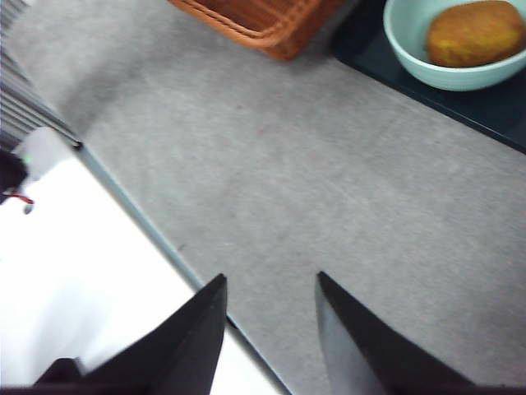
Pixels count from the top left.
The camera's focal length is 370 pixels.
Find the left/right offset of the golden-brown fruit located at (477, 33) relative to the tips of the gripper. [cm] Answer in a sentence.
The side offset from the fingertips to the golden-brown fruit located at (477, 33) works out to 15.4 centimetres to the right.
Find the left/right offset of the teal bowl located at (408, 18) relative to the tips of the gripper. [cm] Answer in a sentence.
The side offset from the fingertips to the teal bowl located at (408, 18) works out to 11.6 centimetres to the right.
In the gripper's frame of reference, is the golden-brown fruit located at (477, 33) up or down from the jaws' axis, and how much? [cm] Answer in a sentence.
For the arm to point straight at the golden-brown fruit located at (477, 33), its up/down shift in the tool frame is 8.5 centimetres up.
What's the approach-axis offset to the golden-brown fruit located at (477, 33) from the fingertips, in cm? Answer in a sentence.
For the fingertips to be even with the golden-brown fruit located at (477, 33), the arm must advance 19.6 centimetres.
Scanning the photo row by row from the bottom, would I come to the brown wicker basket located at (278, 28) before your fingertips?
No.
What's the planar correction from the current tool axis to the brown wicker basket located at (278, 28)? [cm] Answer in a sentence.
The sideways and vertical offset from the gripper's axis to the brown wicker basket located at (278, 28) is 0.7 centimetres to the right and 9.1 centimetres up.
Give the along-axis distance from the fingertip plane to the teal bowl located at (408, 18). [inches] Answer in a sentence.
Along the tool axis, the teal bowl located at (408, 18) sits beyond the tool tip by 9.5 inches.
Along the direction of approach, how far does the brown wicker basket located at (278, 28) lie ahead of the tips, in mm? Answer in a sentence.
In the gripper's forward direction, the gap from the tips to the brown wicker basket located at (278, 28) measures 252 millimetres.
